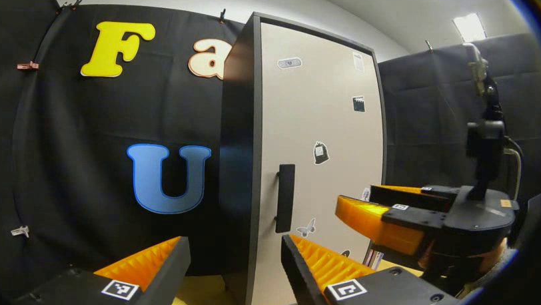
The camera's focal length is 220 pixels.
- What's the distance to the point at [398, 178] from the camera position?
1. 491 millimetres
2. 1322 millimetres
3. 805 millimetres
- 2
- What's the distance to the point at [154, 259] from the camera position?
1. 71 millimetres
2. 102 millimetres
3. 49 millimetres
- 2
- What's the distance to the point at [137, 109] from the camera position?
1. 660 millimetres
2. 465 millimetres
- 1
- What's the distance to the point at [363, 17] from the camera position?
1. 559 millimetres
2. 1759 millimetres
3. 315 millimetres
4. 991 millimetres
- 2
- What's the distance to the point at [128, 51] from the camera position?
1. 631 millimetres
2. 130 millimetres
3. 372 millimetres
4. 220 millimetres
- 1
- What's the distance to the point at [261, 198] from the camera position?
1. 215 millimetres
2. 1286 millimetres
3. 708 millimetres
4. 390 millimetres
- 4
